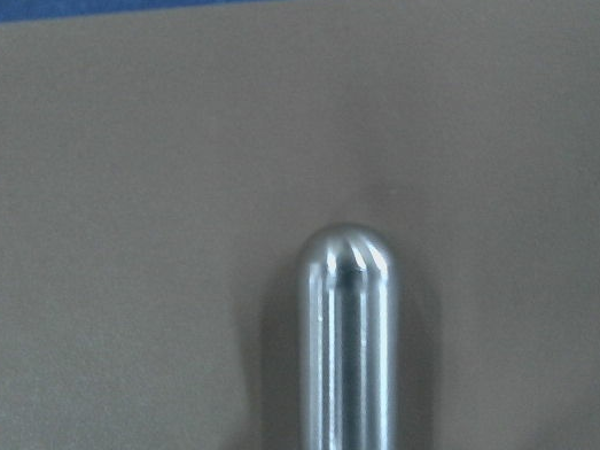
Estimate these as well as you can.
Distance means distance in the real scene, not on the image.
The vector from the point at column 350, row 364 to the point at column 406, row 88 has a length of 0.069 metres.
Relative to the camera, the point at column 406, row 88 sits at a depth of 0.131 metres.
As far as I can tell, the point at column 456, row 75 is 0.131 metres from the camera.
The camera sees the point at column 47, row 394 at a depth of 0.147 metres.
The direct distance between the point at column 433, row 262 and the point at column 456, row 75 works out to 0.047 metres.
